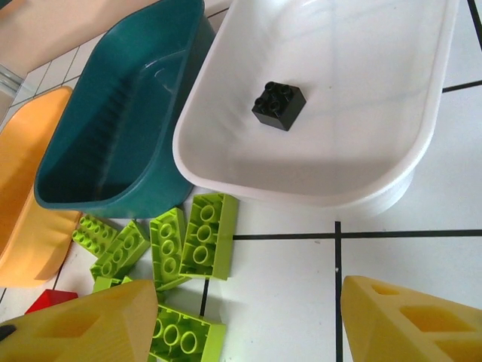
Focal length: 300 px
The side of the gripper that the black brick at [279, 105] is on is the right.
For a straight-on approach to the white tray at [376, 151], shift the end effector four inches to the right and zero inches up.
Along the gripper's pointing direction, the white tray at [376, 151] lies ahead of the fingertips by five inches.
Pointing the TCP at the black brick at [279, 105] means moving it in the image up.
